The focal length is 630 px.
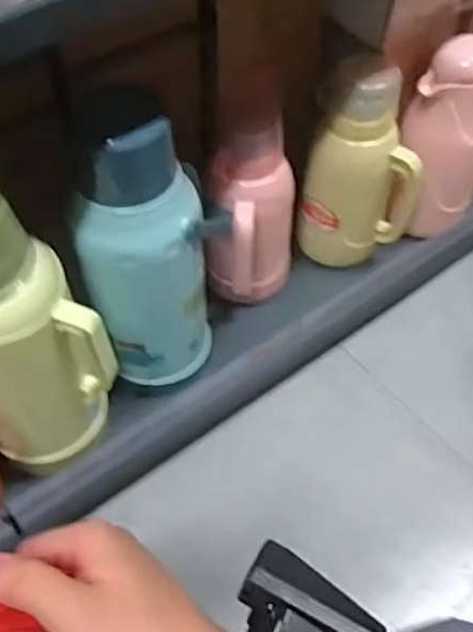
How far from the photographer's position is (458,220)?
40.22 inches

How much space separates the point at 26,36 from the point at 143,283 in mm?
264

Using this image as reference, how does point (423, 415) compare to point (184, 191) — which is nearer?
point (184, 191)

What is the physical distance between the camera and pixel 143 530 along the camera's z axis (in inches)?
32.26

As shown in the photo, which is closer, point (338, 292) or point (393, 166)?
point (393, 166)

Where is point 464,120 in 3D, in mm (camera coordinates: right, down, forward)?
(301, -258, 881)

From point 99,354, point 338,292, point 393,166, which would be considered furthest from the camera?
point 338,292

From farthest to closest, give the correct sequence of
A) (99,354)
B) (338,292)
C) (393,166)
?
(338,292) → (393,166) → (99,354)

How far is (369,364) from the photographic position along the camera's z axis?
3.443 ft

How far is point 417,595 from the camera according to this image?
847 millimetres

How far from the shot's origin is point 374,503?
2.953ft

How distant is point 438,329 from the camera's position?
42.26 inches

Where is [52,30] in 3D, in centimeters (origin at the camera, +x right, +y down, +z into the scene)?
(-18.4, -28.0, 62.4)

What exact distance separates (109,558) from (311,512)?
629 mm

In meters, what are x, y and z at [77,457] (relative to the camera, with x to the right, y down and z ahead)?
(-0.205, 0.182, 0.788)

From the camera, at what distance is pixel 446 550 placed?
0.87 meters

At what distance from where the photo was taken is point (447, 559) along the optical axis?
34.19 inches

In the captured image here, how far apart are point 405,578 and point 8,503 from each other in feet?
1.75

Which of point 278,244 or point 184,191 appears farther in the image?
point 278,244

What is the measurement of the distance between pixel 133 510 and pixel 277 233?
0.42 m

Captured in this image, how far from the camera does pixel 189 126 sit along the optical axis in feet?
2.81

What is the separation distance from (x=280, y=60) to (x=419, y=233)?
1.059 ft

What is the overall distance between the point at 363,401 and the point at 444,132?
1.342ft
